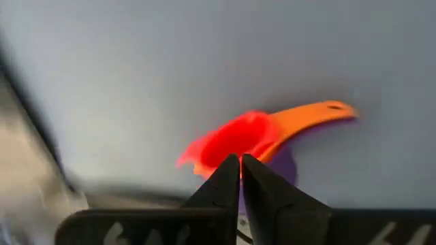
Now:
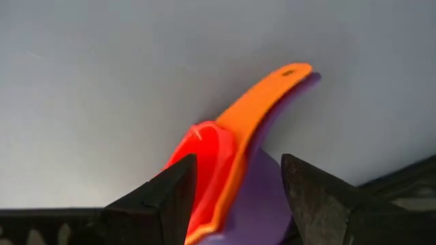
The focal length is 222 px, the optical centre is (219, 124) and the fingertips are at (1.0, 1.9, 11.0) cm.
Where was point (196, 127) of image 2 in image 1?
[253, 113]
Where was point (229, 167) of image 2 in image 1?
[265, 148]
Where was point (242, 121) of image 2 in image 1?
[288, 124]
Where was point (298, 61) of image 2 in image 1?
[345, 101]
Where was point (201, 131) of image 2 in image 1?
[255, 118]
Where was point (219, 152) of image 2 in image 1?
[263, 136]
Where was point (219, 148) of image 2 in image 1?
[264, 134]
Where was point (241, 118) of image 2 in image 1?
[288, 122]
